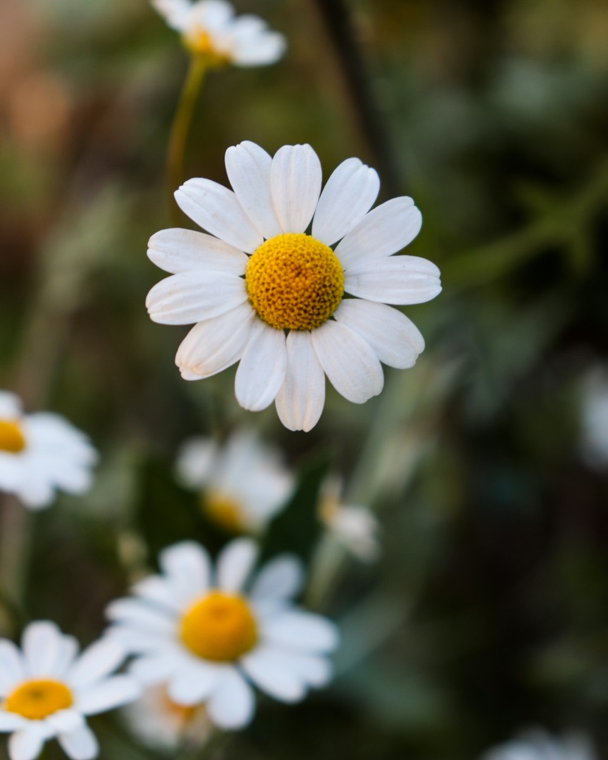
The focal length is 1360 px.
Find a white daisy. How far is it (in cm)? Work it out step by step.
Pixel: (292, 281)
Endpoints: (176, 199), (420, 349)
Size in pixels = sqrt((420 - 176)^2 + (349 - 199)^2) = 286 px
Real size ≈ 2.9 cm
Distance = focal length * real size / size in pixels = 1360 * 2.9 / 286 = 13.8 cm
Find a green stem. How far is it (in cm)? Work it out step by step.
Pixel: (183, 122)
Endpoints: (169, 201), (198, 55)
Size in pixels = sqrt((198 - 169)^2 + (201 - 55)^2) = 149 px
Real size ≈ 1.9 cm
Distance = focal length * real size / size in pixels = 1360 * 1.9 / 149 = 17.3 cm
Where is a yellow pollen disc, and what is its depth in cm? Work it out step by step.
Pixel: (294, 282)
Endpoints: (252, 255), (337, 307)
Size in pixels = sqrt((337 - 252)^2 + (307 - 255)^2) = 100 px
Real size ≈ 1.0 cm
Distance = focal length * real size / size in pixels = 1360 * 1.0 / 100 = 13.6 cm
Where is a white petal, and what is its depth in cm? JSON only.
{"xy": [301, 385], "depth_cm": 13.6}
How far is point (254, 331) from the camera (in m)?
0.138
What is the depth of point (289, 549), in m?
0.181
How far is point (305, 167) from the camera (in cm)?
13.7
